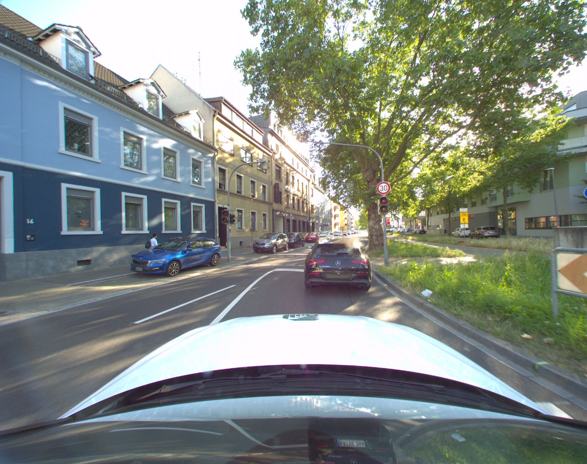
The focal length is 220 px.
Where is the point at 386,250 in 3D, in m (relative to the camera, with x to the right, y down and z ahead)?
(5.71, 1.29, 14.14)

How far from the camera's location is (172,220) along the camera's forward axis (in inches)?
577

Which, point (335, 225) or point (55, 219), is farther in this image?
point (335, 225)

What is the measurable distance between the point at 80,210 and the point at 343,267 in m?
11.8

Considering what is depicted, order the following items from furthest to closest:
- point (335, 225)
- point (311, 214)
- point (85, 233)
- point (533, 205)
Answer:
point (335, 225) → point (311, 214) → point (533, 205) → point (85, 233)

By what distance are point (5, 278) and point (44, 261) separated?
1031 mm

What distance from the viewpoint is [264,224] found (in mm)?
26157

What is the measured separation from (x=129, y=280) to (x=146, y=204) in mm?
5790

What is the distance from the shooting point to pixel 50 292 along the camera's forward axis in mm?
6397

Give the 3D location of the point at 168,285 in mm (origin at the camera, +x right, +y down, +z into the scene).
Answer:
(-4315, 1811, 7319)

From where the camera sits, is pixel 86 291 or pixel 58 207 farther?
pixel 58 207

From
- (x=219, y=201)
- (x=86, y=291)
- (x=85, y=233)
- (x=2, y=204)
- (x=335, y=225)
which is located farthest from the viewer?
(x=335, y=225)

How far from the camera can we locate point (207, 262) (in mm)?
10927

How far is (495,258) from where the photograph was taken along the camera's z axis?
6.78 meters

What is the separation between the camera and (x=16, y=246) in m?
7.86

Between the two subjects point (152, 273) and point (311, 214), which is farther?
point (311, 214)

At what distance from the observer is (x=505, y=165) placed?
20510 mm

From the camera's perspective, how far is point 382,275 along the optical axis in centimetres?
730

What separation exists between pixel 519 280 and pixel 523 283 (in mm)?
271

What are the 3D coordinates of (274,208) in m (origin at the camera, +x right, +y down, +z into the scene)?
(-2.97, -2.81, 28.07)

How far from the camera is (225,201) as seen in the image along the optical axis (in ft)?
62.3

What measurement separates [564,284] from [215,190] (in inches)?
723

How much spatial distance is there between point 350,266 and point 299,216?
32218 millimetres
